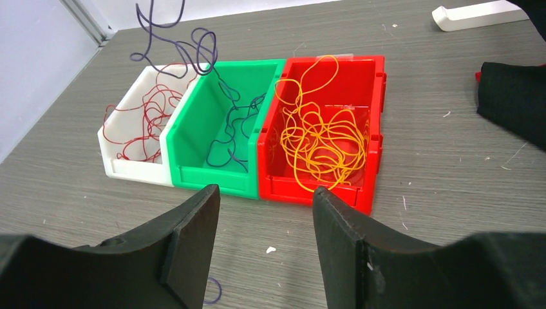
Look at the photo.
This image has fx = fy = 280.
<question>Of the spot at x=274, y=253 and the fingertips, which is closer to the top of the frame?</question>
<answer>The fingertips</answer>
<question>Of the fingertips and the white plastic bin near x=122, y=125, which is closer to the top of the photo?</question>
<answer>The white plastic bin near x=122, y=125</answer>
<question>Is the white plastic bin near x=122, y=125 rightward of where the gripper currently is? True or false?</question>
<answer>False</answer>
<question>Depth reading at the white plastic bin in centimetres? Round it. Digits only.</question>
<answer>41</answer>
